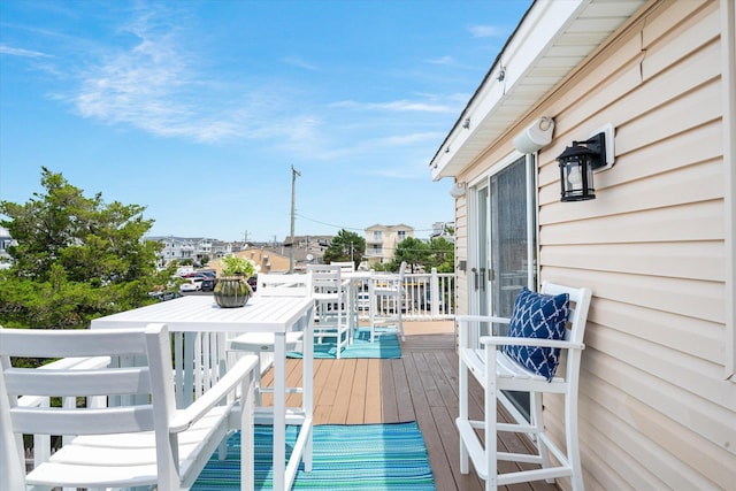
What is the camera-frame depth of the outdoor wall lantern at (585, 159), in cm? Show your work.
Edge pixels: (610, 126), (561, 201)
True span across the view ≈ 42.7 cm
Span in pixels = sqrt((610 - 561)^2 + (201 - 126)^2) = 90 px
Focal length ≈ 420 px
Distance from the camera = focal length * true span / span in pixels = 420 * 42.7 / 90 = 199.3 cm
